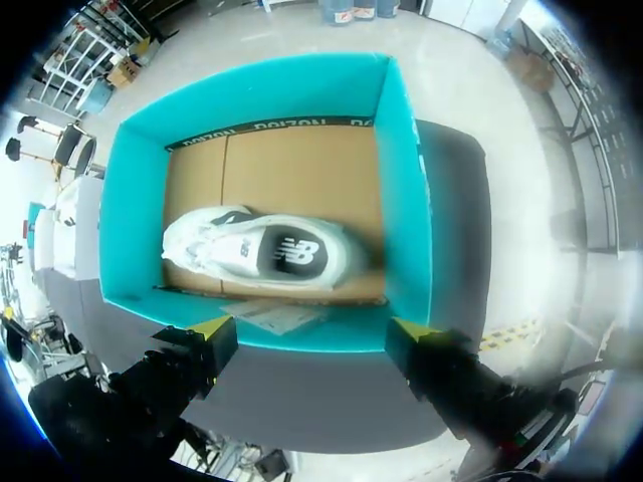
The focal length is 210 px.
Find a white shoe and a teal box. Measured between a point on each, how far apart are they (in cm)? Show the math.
White shoe: at (282, 251), depth ~ 25.9 cm
Teal box: at (360, 85), depth ~ 20.1 cm
Gap across the image ~ 22.3 cm
Depth gap = 25.9 - 20.1 = 5.8 cm
Straight-line distance = sqrt(gap across the image**2 + depth gap**2) = sqrt(22.3**2 + 5.8**2) = 23.0 cm
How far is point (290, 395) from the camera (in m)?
0.311
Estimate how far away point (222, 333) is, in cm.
9.0
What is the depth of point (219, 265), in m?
0.234
